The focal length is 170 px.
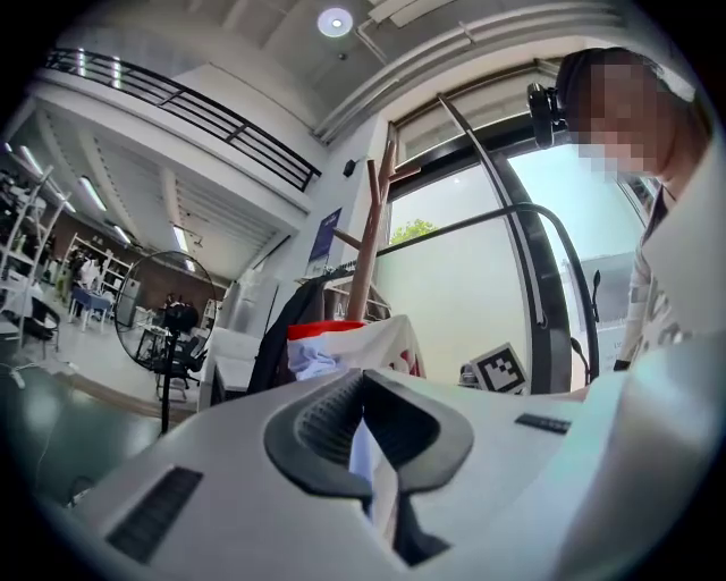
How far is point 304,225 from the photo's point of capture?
77.13 inches

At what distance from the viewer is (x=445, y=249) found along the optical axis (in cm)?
99.2

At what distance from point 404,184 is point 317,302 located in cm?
138.1

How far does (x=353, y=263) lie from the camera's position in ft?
2.806

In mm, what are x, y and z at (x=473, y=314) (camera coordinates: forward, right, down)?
(755, 562, 137)

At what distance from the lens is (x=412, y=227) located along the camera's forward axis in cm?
125.3

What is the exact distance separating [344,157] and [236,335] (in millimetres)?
2521

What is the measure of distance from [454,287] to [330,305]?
68.3 cm

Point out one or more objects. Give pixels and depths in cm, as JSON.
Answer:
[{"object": "shirt", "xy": [339, 347], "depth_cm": 22.2}]

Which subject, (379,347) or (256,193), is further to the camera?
(256,193)

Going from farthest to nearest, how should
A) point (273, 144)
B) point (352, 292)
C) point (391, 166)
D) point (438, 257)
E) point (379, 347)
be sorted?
point (273, 144)
point (438, 257)
point (391, 166)
point (352, 292)
point (379, 347)

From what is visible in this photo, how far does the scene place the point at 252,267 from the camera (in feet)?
11.582

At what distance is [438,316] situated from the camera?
34.80 inches

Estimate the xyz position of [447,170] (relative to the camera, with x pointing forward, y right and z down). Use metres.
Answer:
(1.145, 0.708, -0.946)

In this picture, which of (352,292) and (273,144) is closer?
(352,292)

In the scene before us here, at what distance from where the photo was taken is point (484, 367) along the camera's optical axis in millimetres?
182

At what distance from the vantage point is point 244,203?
162.3 centimetres

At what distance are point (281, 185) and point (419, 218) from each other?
1653 mm
